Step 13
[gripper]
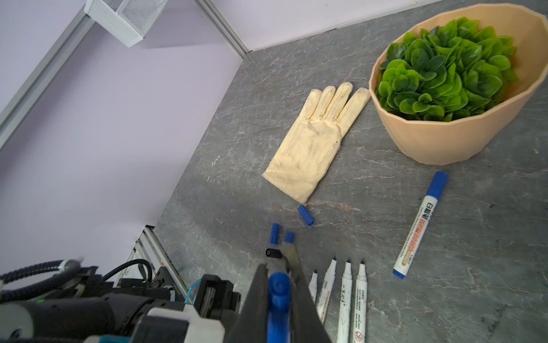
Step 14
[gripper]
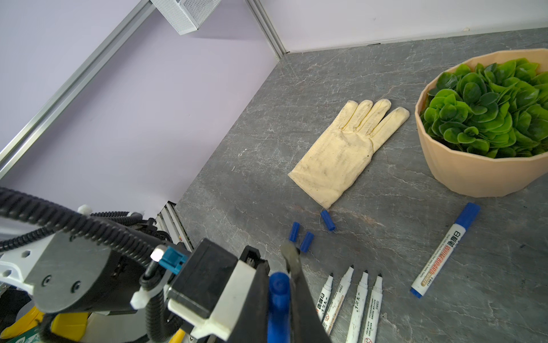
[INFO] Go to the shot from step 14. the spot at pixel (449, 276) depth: 24 cm
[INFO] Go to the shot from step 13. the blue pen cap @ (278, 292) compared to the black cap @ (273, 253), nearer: the blue pen cap
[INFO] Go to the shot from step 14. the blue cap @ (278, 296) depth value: 7 cm
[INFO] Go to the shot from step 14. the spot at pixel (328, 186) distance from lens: 38 cm
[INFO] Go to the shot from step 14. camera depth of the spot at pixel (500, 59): 22 cm
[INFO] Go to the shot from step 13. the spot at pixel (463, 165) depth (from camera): 25 cm
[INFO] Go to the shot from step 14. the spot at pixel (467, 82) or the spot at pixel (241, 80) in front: the spot at pixel (467, 82)
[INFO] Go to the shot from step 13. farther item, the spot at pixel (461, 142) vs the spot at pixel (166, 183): the spot at pixel (166, 183)
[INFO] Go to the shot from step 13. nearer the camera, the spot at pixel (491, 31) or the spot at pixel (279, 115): the spot at pixel (491, 31)
